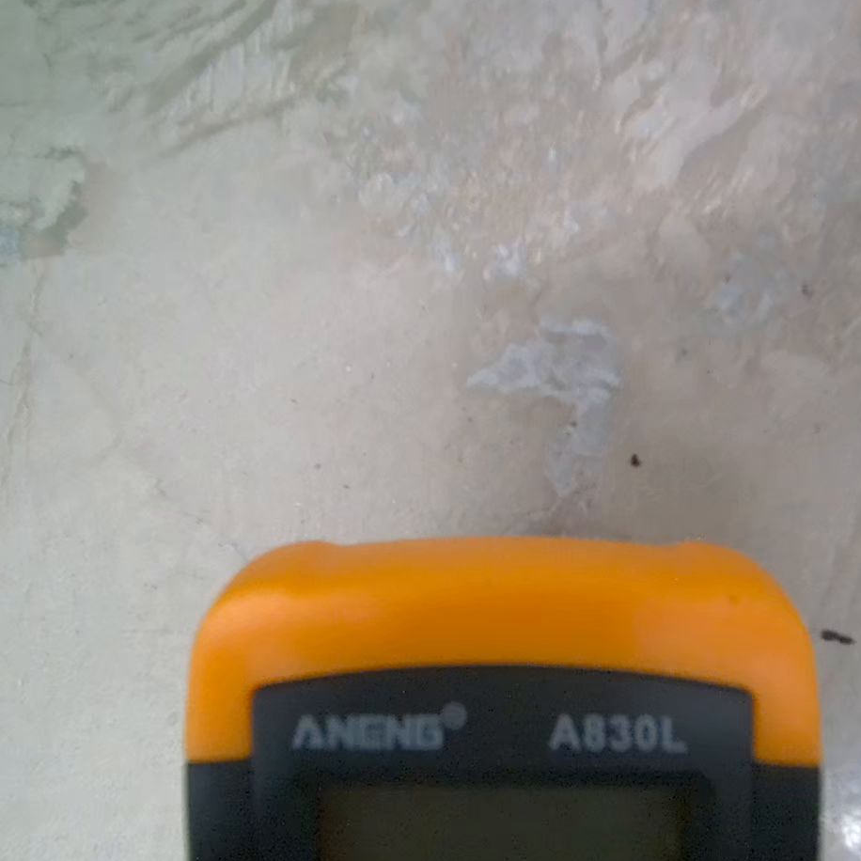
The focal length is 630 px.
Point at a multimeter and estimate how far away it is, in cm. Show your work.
Location: (502, 739)
Endpoints: (187, 814), (818, 814)
Size in the image = 818 − 187 = 631 px
Real size ≈ 6.8 cm
Depth = focal length × real size ÷ size in the image = 630 × 6.8 ÷ 631 = 6.8 cm
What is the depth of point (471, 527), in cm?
14.3
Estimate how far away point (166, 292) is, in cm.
16.1
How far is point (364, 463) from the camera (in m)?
0.15
